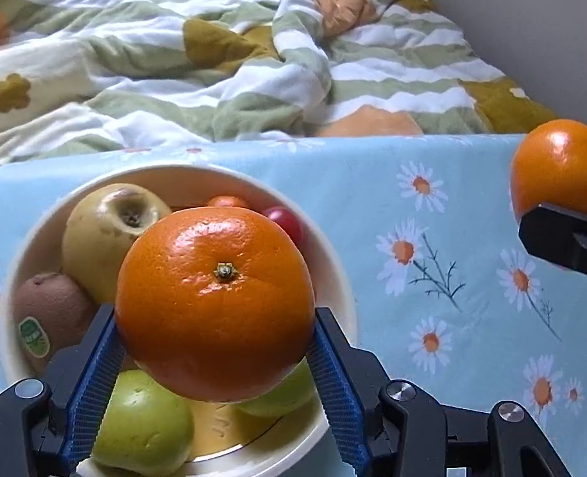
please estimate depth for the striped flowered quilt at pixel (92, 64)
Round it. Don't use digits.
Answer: Fifty-two centimetres.
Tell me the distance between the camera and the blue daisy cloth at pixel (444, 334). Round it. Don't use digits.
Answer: Twenty-seven centimetres.
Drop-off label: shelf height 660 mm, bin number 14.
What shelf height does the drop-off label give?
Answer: The label gives a shelf height of 660 mm.
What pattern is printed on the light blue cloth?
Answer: White daisies with orange centres
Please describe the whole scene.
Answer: A dark gripper has a round orange fruit between its fingers, above a pale round dish of mixed fruit. The dish rests on a light blue flowered cloth, and a striped, leafy-looking fabric lies behind it. Part of another orange fruit shows at the right edge.
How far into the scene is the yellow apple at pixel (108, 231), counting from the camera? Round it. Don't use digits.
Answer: Seventeen centimetres.
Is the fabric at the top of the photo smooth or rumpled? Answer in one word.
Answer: Rumpled
